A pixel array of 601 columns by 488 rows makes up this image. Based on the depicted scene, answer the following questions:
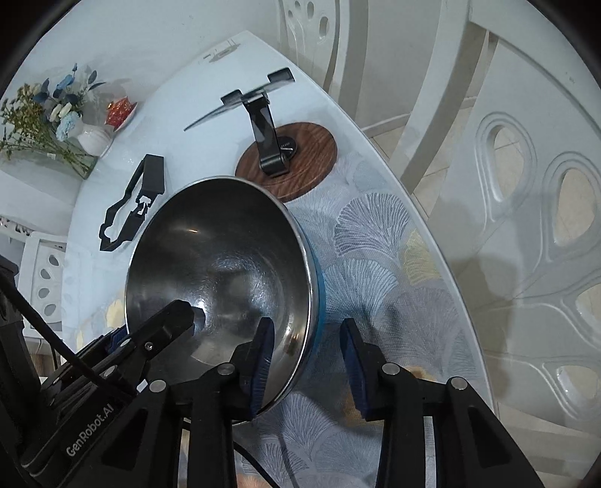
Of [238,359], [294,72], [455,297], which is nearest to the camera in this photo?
[238,359]

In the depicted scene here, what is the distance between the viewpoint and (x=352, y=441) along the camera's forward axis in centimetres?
10.7

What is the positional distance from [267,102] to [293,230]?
0.433ft

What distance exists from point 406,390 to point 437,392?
0.054 ft

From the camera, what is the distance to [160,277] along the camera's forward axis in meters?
0.126

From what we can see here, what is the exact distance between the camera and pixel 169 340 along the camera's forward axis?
0.105m

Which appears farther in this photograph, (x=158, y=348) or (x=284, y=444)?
(x=284, y=444)

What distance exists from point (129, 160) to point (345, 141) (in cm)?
43.5

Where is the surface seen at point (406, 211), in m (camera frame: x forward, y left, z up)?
(0.131, -0.065, 0.034)

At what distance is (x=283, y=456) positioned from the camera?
118 millimetres

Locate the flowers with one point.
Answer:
(49, 113)

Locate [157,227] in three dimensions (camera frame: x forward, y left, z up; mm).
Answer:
(116, 85, 23)

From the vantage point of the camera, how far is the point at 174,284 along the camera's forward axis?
131 mm

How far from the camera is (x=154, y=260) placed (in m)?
0.122

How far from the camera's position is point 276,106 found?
214 mm

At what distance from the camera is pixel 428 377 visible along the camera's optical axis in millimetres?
102

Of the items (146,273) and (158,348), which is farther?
(146,273)

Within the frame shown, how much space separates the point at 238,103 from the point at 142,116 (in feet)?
1.699
